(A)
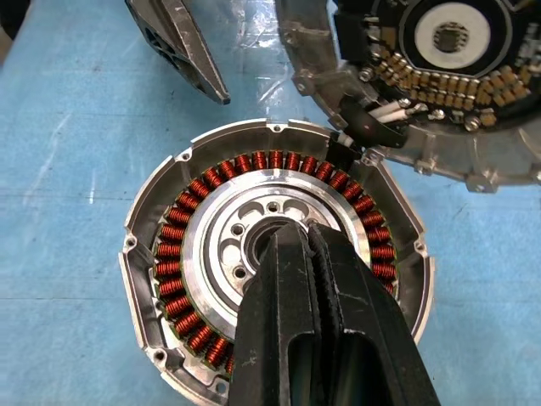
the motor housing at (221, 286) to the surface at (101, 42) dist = 6 inches
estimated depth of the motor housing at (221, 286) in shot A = 4 inches
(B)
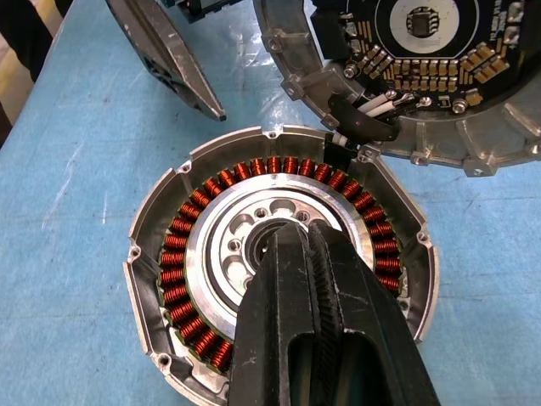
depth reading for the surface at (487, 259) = 5 inches
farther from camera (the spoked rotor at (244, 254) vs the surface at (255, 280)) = the spoked rotor at (244, 254)
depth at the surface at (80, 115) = 7 inches
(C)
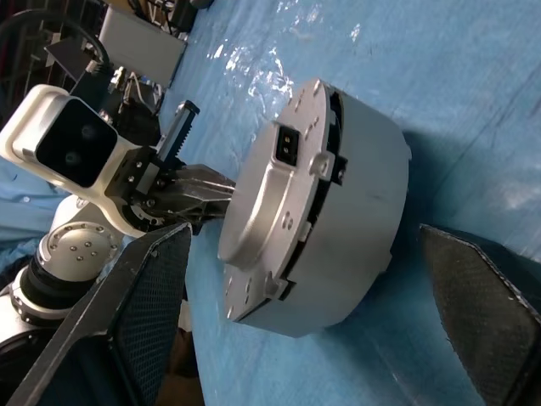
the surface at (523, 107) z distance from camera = 4 inches
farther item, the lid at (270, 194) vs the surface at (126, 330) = the lid at (270, 194)
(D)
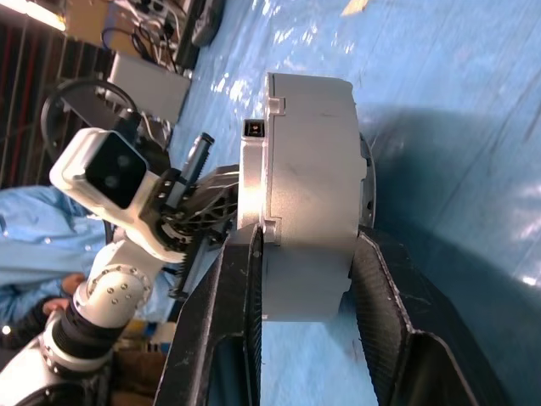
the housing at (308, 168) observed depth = 3 inches
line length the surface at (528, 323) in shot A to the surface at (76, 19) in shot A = 10 inches
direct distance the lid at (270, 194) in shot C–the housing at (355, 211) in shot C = 1 inch
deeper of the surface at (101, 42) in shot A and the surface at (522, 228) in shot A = the surface at (101, 42) in shot A
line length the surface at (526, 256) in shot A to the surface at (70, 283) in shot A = 7 inches
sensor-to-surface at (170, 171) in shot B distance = 5 inches
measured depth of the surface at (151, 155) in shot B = 6 inches
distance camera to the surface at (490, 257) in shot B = 5 inches
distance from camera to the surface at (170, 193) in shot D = 8 inches
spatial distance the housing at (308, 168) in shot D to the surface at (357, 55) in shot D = 4 inches
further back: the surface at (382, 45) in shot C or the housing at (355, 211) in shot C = the surface at (382, 45) in shot C
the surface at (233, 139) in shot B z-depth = 5 inches
